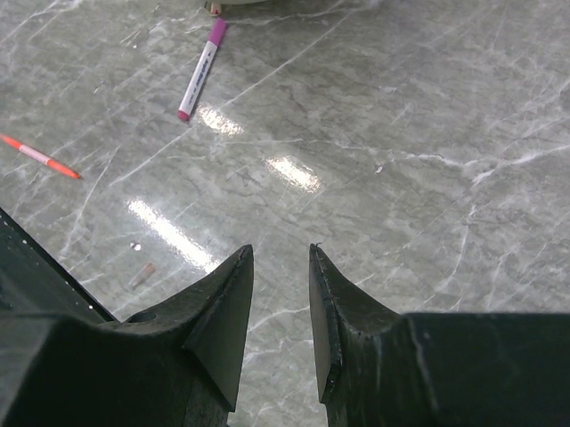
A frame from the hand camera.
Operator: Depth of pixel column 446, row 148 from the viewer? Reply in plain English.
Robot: The distance between the lens and pixel column 446, row 148 is 32.8 cm.
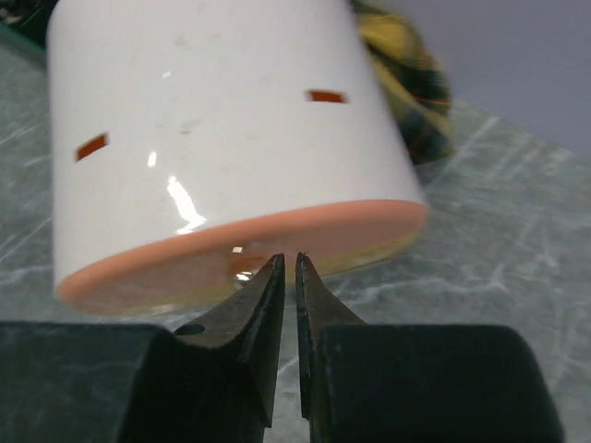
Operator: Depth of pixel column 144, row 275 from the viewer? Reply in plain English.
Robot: The distance between the lens and pixel column 144, row 275 is 16.1 cm.
